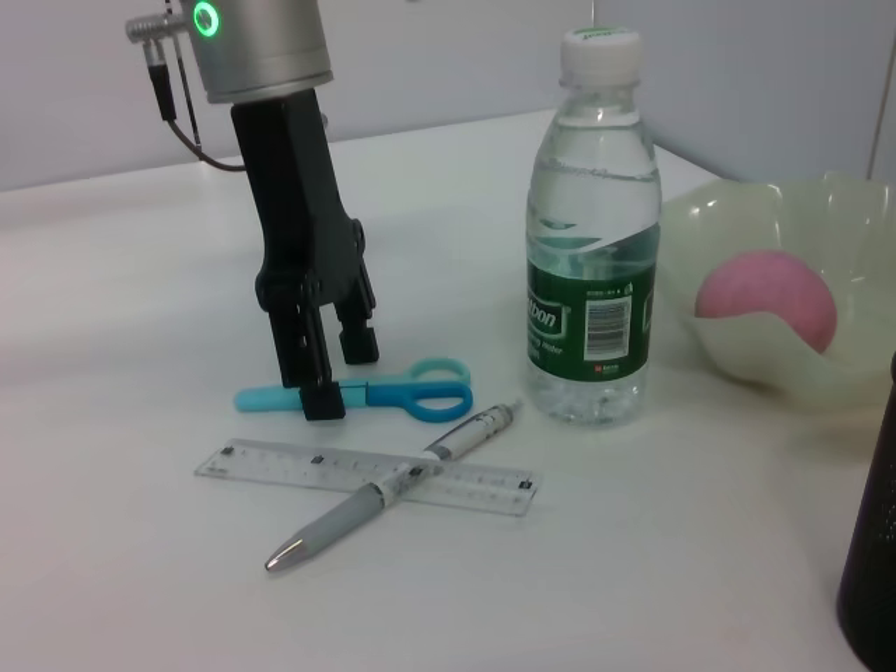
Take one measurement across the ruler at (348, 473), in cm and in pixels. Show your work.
Real span: about 15.6 cm
Edges: (209, 458), (533, 494)
Apparent span = sqrt((533 - 209)^2 + (494 - 458)^2) = 326 px
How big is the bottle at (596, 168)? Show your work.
Real span: about 18.0 cm
Edges: (580, 423), (605, 29)
Apparent span = sqrt((605 - 580)^2 + (423 - 29)^2) = 395 px
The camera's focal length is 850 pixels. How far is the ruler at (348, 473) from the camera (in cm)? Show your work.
Depth = focal length * real span / apparent span = 850 * 15.6 / 326 = 40.7 cm
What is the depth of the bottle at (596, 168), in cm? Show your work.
Depth = focal length * real span / apparent span = 850 * 18.0 / 395 = 38.7 cm
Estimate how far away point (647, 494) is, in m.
0.373
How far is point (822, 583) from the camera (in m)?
0.327
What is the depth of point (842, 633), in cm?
30.6
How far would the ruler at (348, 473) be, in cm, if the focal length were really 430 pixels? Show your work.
Depth = focal length * real span / apparent span = 430 * 15.6 / 326 = 20.6 cm
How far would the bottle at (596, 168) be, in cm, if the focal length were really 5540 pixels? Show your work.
Depth = focal length * real span / apparent span = 5540 * 18.0 / 395 = 252.5 cm
